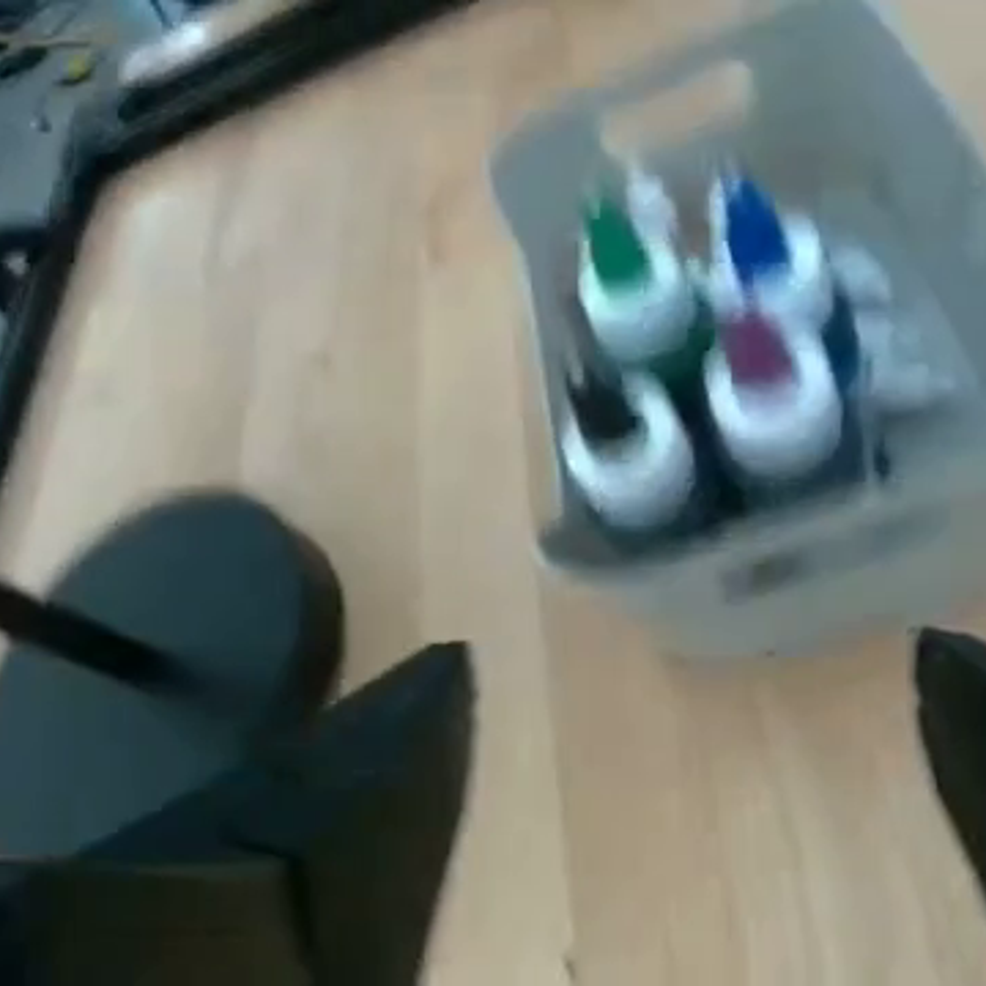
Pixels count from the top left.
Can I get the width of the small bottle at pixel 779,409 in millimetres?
27 mm
